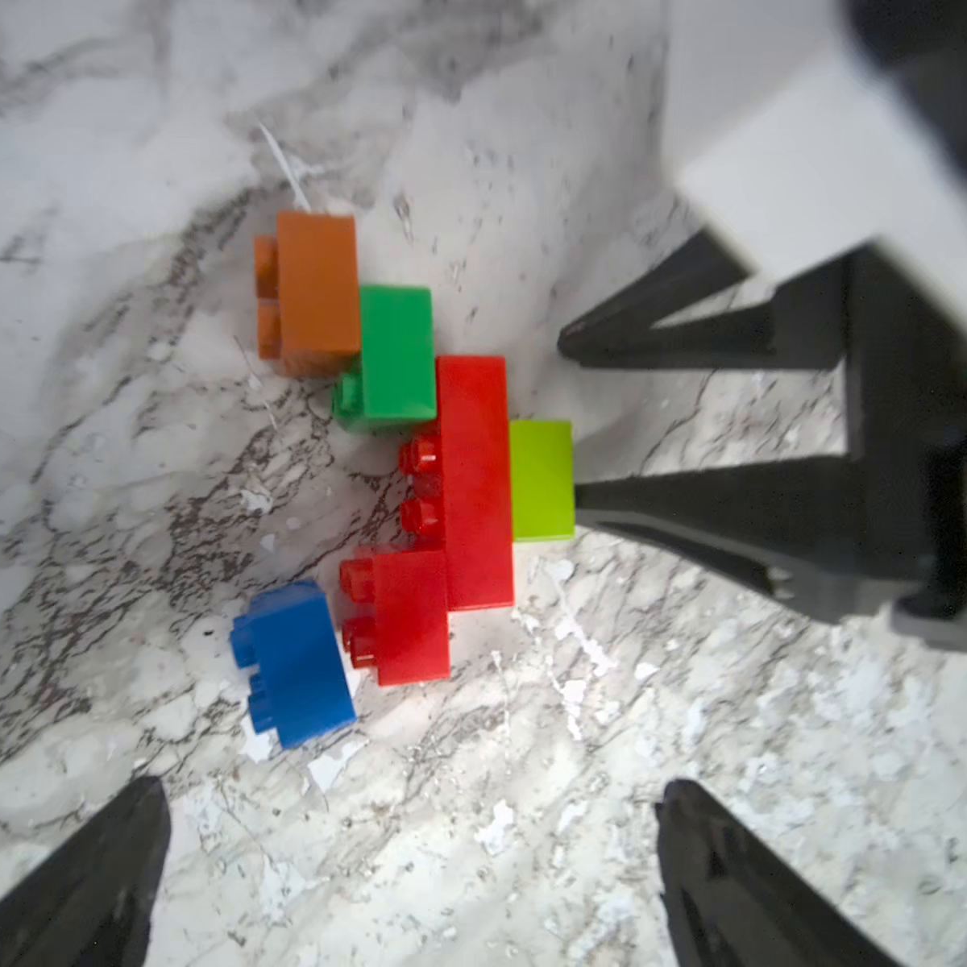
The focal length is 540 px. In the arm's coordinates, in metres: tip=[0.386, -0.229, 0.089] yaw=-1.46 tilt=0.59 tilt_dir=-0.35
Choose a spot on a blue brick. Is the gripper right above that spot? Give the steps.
Blue brick: pixel (286, 662)
Spot straight below the gripper: (363, 723)
Offset right in the image ~ -0.018 m
Offset up in the image ~ 0.015 m
Image right, in the arm's axes = (cos(yaw), sin(yaw)) = (cos(-1.46), sin(-1.46)) = (0.111, -0.994)
Image up, in the arm's axes = (-sin(yaw), cos(yaw)) = (0.994, 0.111)
Move = offset right * image right + offset up * image up = -0.018 * (0.111, -0.994) + 0.015 * (0.994, 0.111) = (0.013, 0.020) m
Target = tip + move = (0.386, -0.229) + (0.013, 0.020) = (0.399, -0.209) m
Length of the move = sqrt(0.013**2 + 0.020**2) = 0.024 m
Lined up (within 0.02 m)? 0.024 >= 0.02, so no
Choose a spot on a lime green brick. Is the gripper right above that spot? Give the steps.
Lime green brick: pixel (528, 441)
Spot straight below the gripper: (363, 723)
Offset right in the image ~ 0.046 m
Offset up in the image ~ 0.066 m
Image right, in the arm's axes = (cos(yaw), sin(yaw)) = (cos(-1.46), sin(-1.46)) = (0.111, -0.994)
Image up, in the arm's axes = (-sin(yaw), cos(yaw)) = (0.994, 0.111)
Move = offset right * image right + offset up * image up = 0.046 * (0.111, -0.994) + 0.066 * (0.994, 0.111) = (0.071, -0.038) m
Target = tip + move = (0.386, -0.229) + (0.071, -0.038) = (0.457, -0.267) m
Length of the move = sqrt(0.071**2 + (-0.038)**2) = 0.081 m
Lined up (within 0.02 m)? 0.081 >= 0.02, so no
